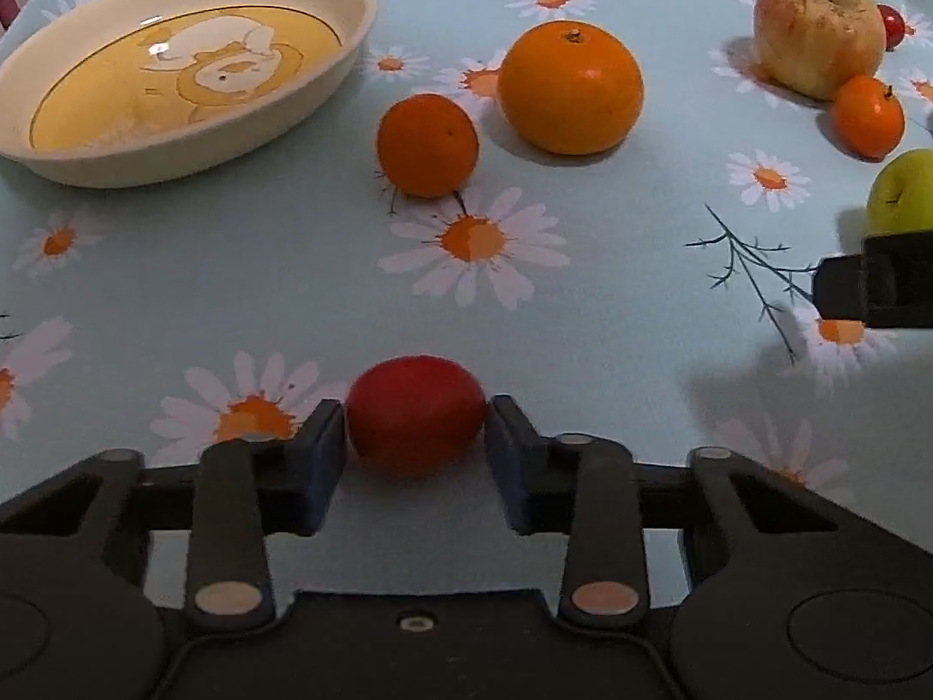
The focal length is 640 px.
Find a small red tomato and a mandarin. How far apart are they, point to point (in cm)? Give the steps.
Small red tomato: pixel (415, 414), depth ~ 14.6 cm
Mandarin: pixel (426, 146), depth ~ 21.4 cm
Difference across the image ~ 7.5 cm
Depth difference = 21.4 - 14.6 = 6.8 cm
Distance = sqrt(difference across the image**2 + depth difference**2) = sqrt(7.5**2 + 6.8**2) = 10.1 cm
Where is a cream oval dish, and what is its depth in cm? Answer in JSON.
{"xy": [24, 157], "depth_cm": 20.9}
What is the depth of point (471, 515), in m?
0.15
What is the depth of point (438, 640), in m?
0.06
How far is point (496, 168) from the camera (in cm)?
24.4
